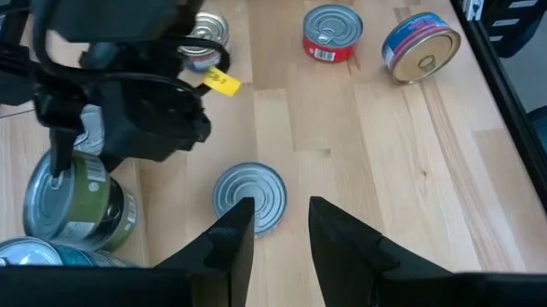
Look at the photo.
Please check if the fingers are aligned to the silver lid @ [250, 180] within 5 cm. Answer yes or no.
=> No
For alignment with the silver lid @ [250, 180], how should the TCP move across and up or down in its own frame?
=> Left 16 mm, then down 86 mm
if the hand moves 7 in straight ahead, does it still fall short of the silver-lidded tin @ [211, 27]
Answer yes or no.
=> Yes
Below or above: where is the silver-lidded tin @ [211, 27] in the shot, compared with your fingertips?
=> Above
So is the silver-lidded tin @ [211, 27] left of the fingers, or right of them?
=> Left
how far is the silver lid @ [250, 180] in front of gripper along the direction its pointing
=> 222 mm
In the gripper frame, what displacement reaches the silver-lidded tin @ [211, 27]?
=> Left 73 mm, then up 85 mm, then forward 368 mm
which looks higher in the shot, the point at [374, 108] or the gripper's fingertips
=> The point at [374, 108]
